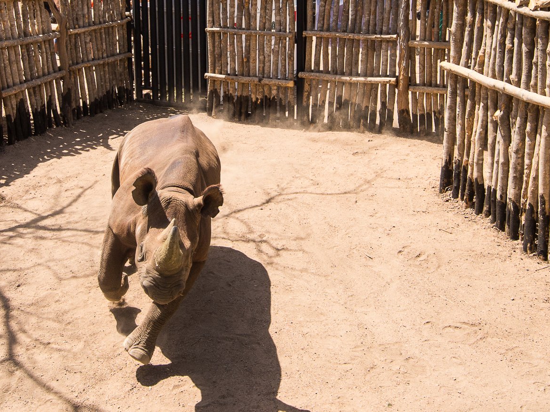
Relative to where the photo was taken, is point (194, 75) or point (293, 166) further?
point (194, 75)

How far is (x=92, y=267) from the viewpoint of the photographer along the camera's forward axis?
623 cm

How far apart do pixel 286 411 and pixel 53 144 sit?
6.86 m

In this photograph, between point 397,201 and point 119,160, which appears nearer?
point 119,160

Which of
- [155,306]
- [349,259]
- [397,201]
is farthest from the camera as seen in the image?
[397,201]

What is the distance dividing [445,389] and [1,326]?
3.59 metres

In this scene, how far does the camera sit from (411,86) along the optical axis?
406 inches

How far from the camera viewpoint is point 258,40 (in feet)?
36.0

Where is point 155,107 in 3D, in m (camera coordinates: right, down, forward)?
(-2.34, -1.92, 12.37)

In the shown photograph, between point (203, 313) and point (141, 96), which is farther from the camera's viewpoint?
point (141, 96)

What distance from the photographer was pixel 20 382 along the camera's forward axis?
182 inches

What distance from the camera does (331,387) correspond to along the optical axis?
4.66 meters

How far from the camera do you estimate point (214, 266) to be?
636 centimetres

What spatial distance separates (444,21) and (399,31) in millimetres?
699

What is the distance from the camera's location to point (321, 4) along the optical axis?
10618 millimetres

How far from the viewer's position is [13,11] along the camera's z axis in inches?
370

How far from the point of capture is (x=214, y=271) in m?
6.26

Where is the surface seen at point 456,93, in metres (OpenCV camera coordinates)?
(2.23, -1.39, 7.76)

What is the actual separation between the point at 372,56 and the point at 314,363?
6781 millimetres

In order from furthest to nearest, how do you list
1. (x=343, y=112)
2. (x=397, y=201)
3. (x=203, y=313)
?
(x=343, y=112) → (x=397, y=201) → (x=203, y=313)

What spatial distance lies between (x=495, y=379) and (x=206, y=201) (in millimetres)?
2524

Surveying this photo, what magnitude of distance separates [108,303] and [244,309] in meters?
1.21

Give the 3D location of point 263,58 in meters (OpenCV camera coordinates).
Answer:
(-0.20, -2.58, 11.02)
